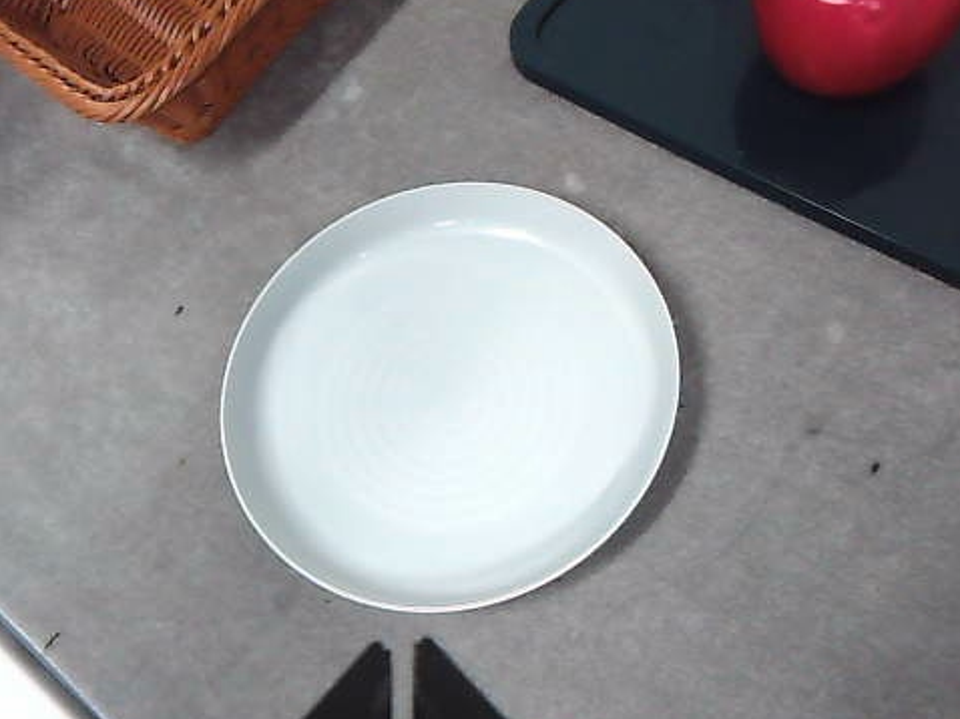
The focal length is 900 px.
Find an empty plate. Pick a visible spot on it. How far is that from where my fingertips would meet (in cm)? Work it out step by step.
Where the fingertips would meet: at (405, 670), depth: about 12.3 cm
Empty plate: at (452, 394), depth: about 37.3 cm
Ahead = object depth - fingertip depth = 37.3 - 12.3 = 25.0 cm
Right of the fingertips: about 2.2 cm
Down from the fingertips: about -5.4 cm
Straight-line distance = sqrt(ahead^2 + right^2 + down^2) = sqrt(25.0^2 + 2.2^2 + (-5.4)^2) = 25.7 cm
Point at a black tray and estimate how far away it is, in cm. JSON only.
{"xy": [703, 95], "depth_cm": 38.9}
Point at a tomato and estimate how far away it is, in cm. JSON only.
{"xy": [858, 23], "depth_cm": 32.5}
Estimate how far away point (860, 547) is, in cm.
31.7
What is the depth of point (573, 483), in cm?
34.7
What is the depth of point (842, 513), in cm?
32.2
